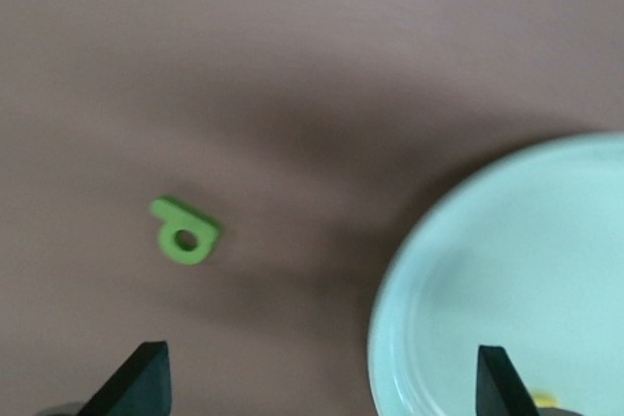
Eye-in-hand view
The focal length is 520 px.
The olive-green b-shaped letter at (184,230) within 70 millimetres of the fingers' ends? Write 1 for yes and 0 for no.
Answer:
0
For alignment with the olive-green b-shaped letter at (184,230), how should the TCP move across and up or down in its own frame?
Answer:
Shift 7.0 centimetres left and 2.3 centimetres up.
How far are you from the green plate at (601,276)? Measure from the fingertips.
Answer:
The green plate at (601,276) is 14.5 centimetres away.
